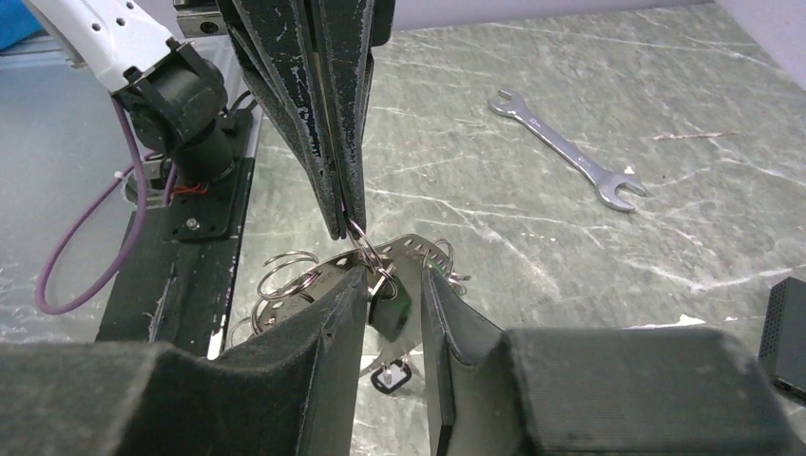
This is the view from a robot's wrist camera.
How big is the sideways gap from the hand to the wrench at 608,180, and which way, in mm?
Approximately 223 mm to the right.
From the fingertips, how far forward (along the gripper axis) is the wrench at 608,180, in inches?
The wrench at 608,180: 9.8 in.
